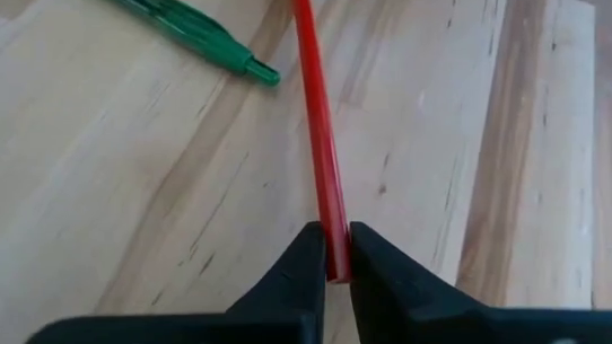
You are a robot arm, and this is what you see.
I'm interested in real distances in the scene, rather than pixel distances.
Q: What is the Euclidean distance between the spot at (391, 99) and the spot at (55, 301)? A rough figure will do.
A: approx. 12 cm
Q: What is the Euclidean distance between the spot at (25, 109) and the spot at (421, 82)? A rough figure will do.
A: approx. 14 cm
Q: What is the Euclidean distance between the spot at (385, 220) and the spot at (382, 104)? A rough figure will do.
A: approx. 5 cm
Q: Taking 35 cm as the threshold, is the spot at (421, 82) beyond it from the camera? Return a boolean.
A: false
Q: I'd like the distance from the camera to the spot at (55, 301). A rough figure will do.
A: approx. 10 cm
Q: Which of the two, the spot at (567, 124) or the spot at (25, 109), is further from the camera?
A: the spot at (567, 124)
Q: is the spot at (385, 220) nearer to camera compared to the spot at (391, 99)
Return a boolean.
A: true
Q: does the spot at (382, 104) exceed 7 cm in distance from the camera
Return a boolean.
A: true
